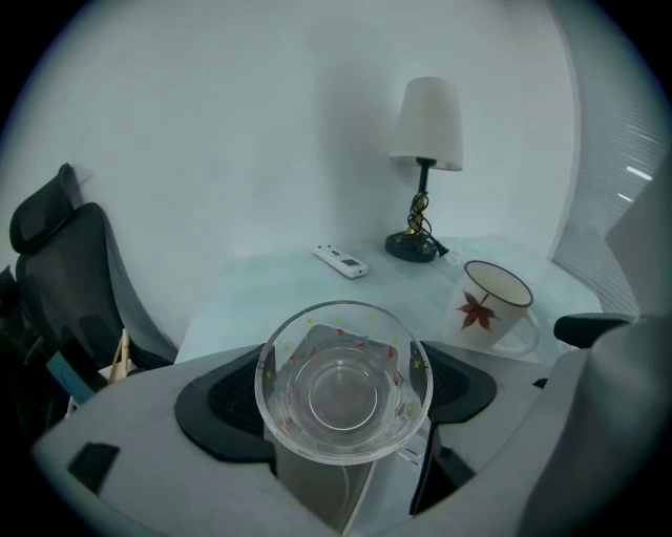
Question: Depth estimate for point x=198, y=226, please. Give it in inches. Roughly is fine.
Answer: Depth: 11 inches.

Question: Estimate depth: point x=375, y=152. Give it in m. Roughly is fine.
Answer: Its depth is about 0.31 meters.

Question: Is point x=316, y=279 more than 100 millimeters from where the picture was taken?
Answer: yes

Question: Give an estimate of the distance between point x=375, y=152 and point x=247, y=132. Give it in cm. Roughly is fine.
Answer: That's roughly 27 centimeters.

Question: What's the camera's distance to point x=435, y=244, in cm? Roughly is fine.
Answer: I'd say 35 centimeters.

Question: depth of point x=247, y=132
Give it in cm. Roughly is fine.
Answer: Depth: 22 centimeters.

